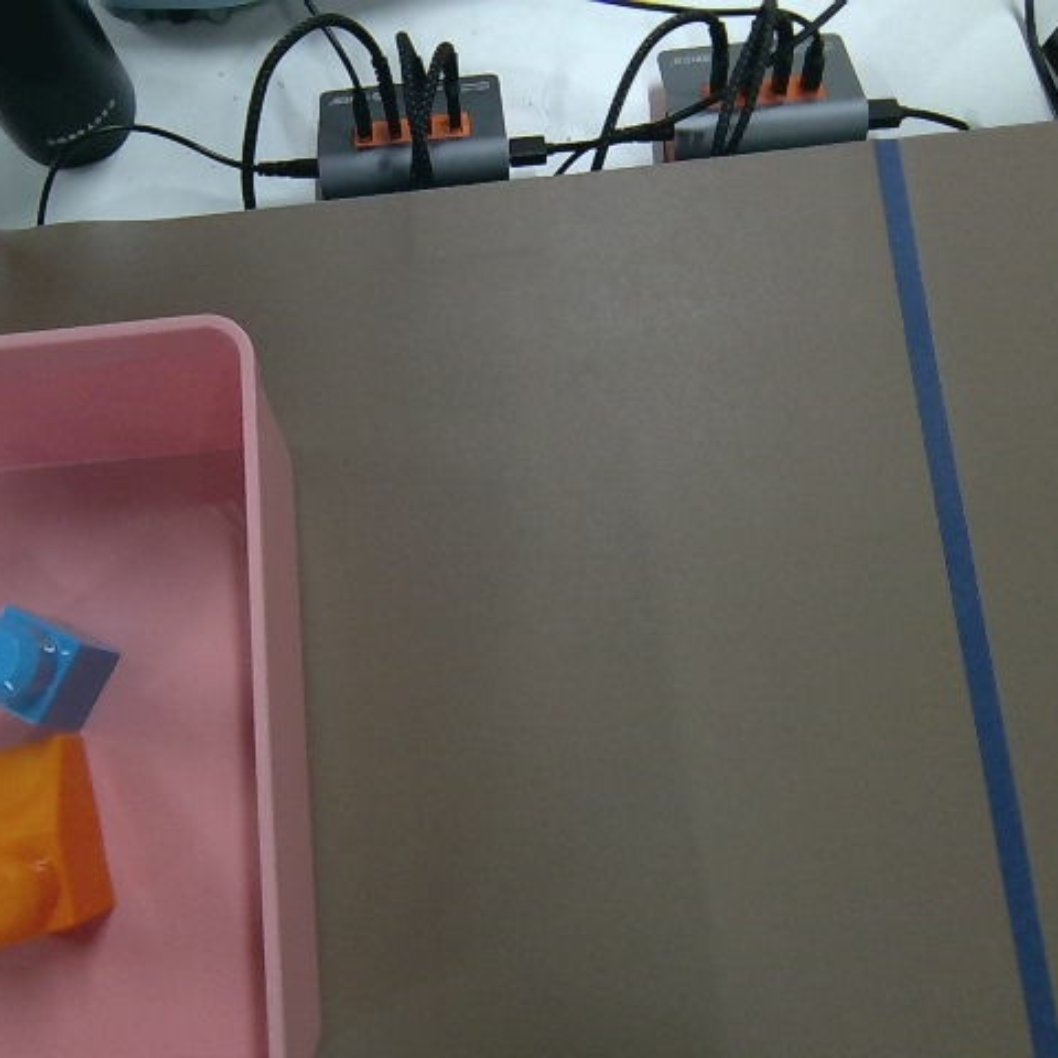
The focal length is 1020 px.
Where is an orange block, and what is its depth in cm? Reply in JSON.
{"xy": [36, 880], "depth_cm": 31.9}
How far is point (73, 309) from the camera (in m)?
0.415
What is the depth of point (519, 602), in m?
0.382
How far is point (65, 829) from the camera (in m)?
0.340
